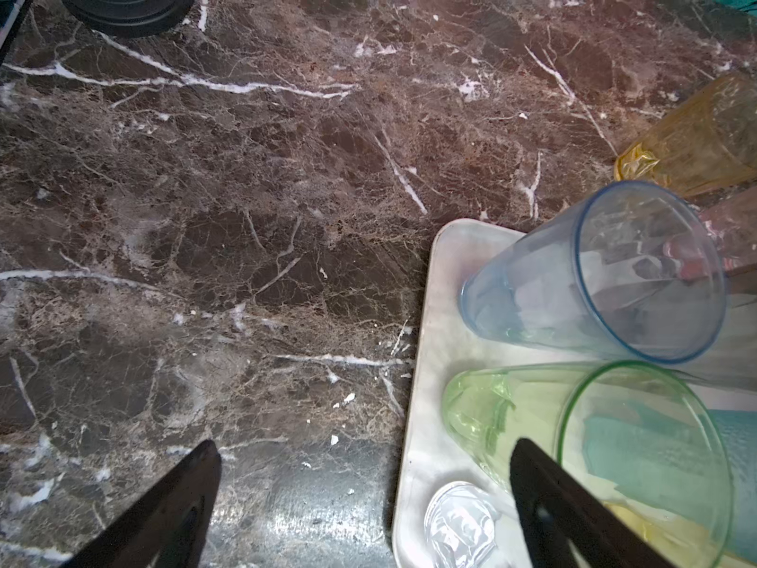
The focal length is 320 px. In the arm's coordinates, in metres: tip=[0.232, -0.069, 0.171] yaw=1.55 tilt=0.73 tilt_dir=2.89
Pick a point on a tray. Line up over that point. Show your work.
Tray: pixel (412, 472)
Spot straight below the gripper: (323, 395)
Offset right in the image: about 0.069 m
Offset up in the image: about -0.055 m
Image right, in the arm's axes = (cos(yaw), sin(yaw)) = (cos(1.55), sin(1.55)) = (0.021, 1.000)
Image up, in the arm's axes = (-sin(yaw), cos(yaw)) = (-1.000, 0.021)
Move = offset right * image right + offset up * image up = 0.069 * (0.021, 1.000) + (-0.055) * (-1.000, 0.021) = (0.056, 0.068) m
Goal = tip + move = (0.232, -0.069) + (0.056, 0.068) = (0.288, -0.001) m
Distance to move = sqrt(0.056^2 + 0.068^2) = 0.088 m
Lined up already (within 0.02 m)? 0.088 >= 0.02, so no
